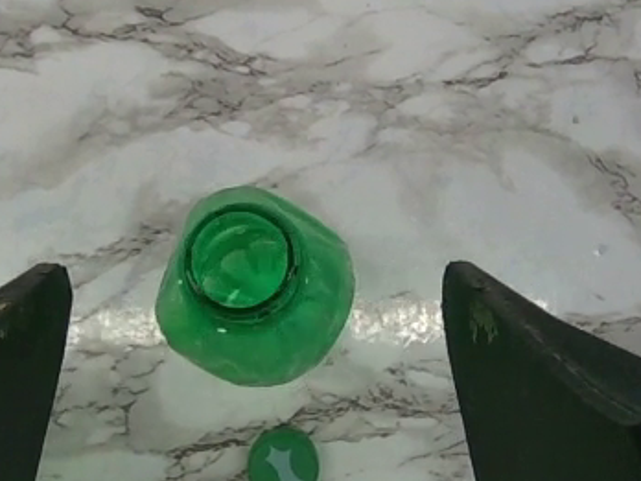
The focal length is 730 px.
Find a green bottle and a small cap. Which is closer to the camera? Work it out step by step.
Green bottle: pixel (260, 284), depth ≈ 16.7 cm
Small cap: pixel (284, 459), depth ≈ 29.0 cm
Comparison: 16.7 < 29.0
Closer to the camera: green bottle
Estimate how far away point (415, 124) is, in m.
0.334
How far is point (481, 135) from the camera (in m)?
0.332
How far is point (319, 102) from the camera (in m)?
0.337
